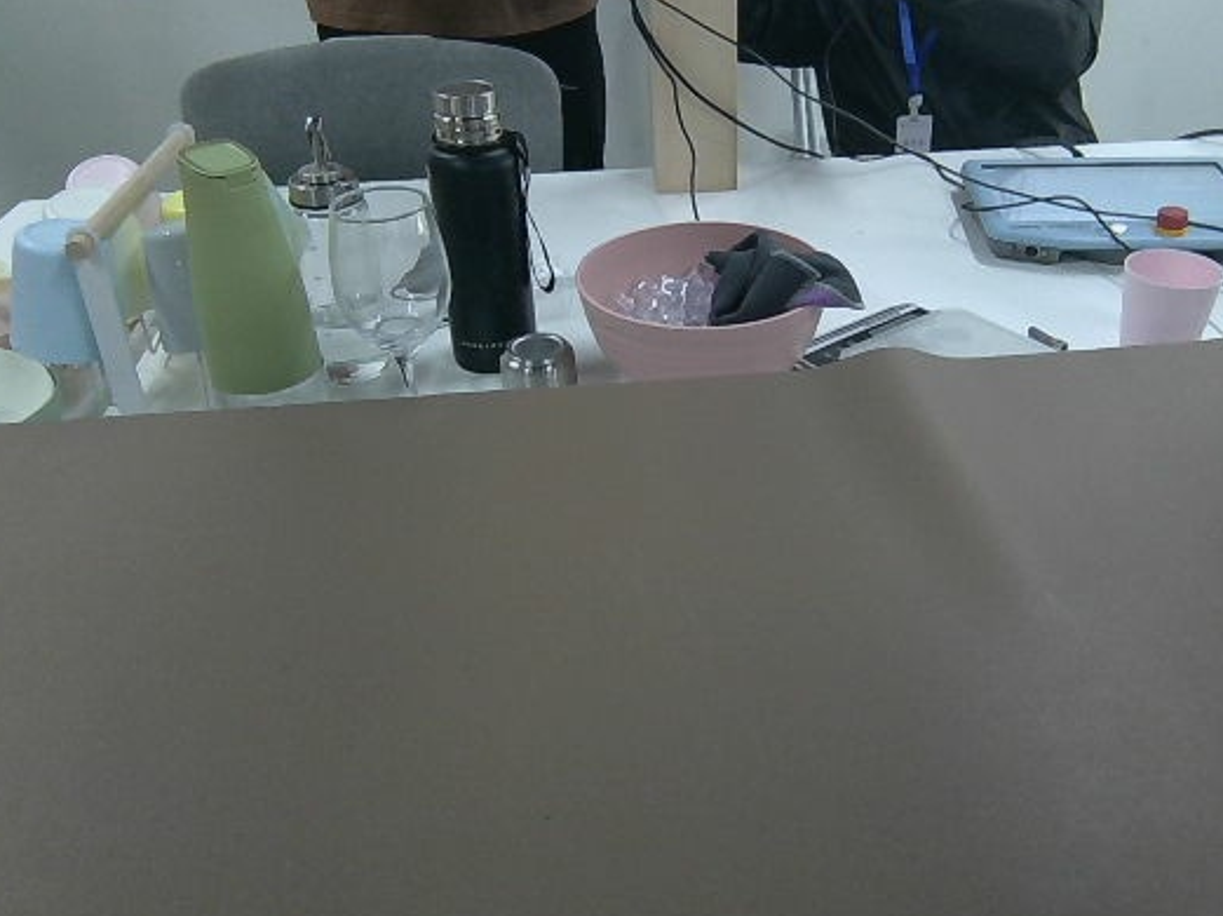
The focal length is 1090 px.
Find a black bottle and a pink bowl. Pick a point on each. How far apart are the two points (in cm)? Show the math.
Black bottle: at (475, 165), depth ≈ 81.5 cm
Pink bowl: at (649, 351), depth ≈ 77.2 cm
Offset across the image ≈ 19.3 cm
Depth offset = 81.5 - 77.2 = 4.3 cm
Distance = sqrt(offset across the image^2 + depth offset^2) = sqrt(19.3^2 + 4.3^2) = 19.8 cm
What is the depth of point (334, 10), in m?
1.473
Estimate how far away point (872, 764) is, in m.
0.430
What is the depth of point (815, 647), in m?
0.485
